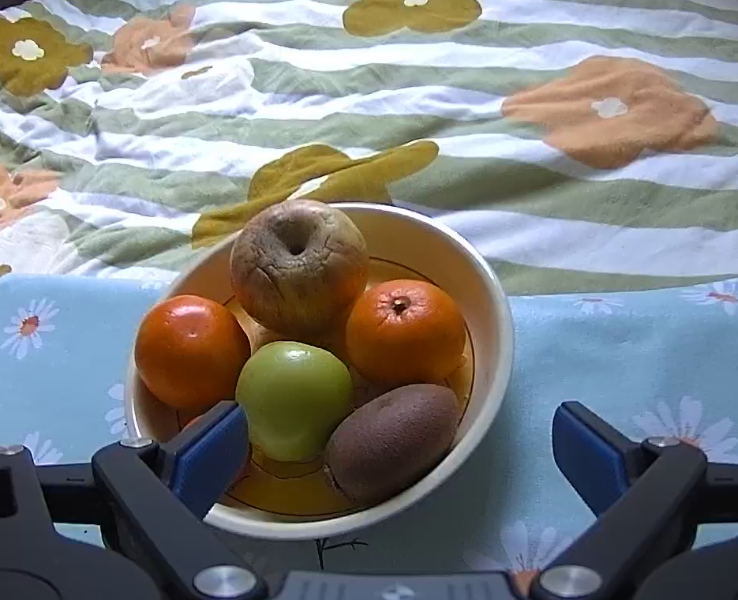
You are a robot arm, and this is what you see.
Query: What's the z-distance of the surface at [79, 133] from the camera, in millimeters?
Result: It's about 966 mm away.
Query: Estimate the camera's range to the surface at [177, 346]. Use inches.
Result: Depth: 10.8 in.
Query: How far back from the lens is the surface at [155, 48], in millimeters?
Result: Estimated at 1103 mm.
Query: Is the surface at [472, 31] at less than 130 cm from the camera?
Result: yes
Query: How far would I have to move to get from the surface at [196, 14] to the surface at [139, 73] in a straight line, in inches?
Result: My estimate is 7.3 in.
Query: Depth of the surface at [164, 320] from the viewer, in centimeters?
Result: Looks like 28.1 cm.
